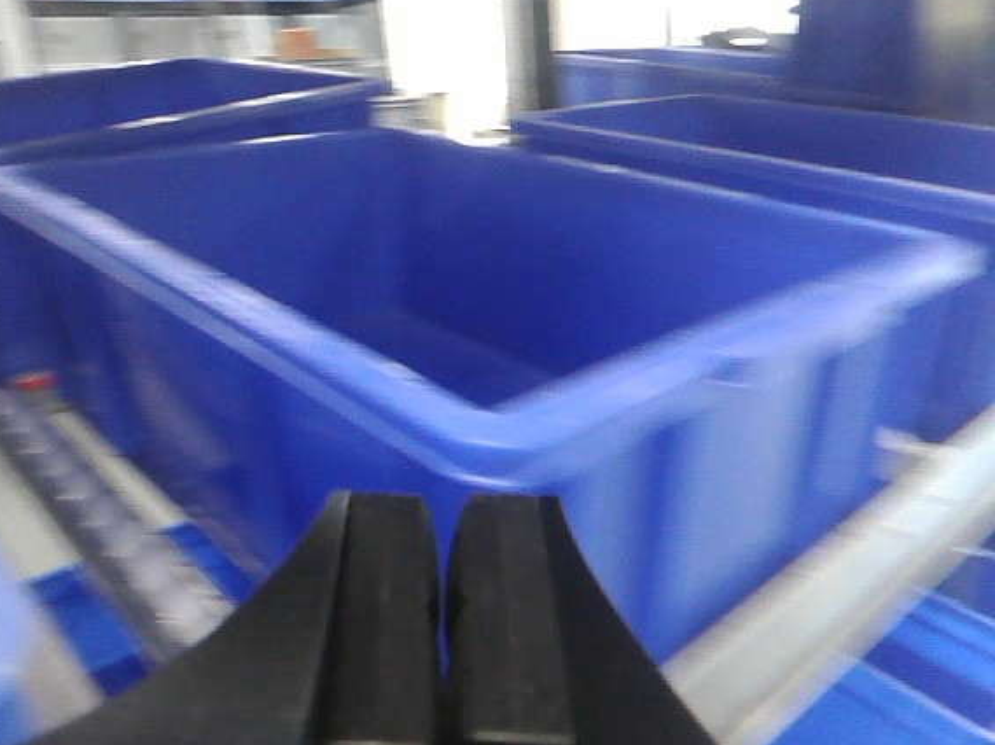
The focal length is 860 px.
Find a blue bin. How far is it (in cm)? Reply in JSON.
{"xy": [371, 310], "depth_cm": 76.3}
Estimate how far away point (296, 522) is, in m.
0.38
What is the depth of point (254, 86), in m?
1.02
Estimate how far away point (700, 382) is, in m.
0.30
